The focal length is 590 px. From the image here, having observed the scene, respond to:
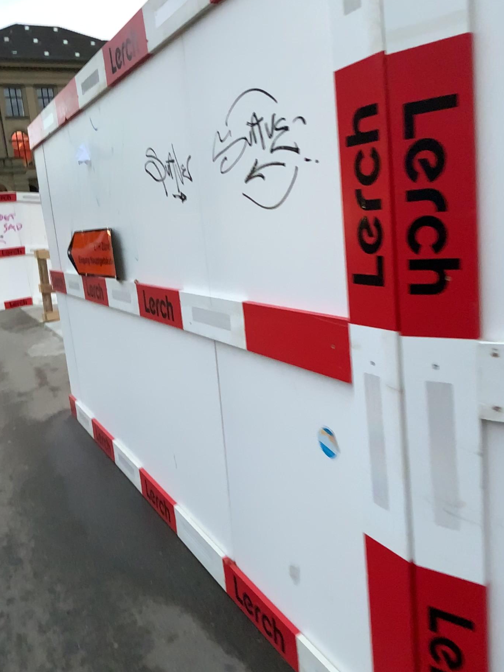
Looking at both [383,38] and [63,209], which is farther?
[63,209]

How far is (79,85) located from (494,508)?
8.85ft

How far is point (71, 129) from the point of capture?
10.7 feet

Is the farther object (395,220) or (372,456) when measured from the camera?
(372,456)

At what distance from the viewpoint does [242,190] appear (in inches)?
63.5

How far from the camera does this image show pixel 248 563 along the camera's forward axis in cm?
205

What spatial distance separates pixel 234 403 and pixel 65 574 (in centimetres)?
116

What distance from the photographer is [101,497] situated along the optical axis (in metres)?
3.09

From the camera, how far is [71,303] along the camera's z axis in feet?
13.1

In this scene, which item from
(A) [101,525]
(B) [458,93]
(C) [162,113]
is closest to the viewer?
(B) [458,93]

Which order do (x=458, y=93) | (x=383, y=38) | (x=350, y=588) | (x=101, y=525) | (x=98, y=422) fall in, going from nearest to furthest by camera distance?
(x=458, y=93), (x=383, y=38), (x=350, y=588), (x=101, y=525), (x=98, y=422)

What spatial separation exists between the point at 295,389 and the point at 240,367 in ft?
1.04

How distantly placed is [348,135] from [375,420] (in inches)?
22.9

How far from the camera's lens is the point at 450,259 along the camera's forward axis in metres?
1.05

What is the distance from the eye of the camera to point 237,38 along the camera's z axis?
4.90 ft

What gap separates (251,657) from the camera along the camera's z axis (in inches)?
74.0

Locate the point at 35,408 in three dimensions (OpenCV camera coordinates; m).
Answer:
(-1.67, 0.57, 4.55)

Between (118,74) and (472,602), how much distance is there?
83.7 inches

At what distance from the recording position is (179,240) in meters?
2.10

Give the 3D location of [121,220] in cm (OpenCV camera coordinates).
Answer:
(-59, -52, 267)

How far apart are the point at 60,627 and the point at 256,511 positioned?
2.84ft

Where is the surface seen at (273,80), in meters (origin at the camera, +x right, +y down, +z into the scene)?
(0.05, -0.61, 1.39)

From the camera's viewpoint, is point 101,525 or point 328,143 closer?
point 328,143
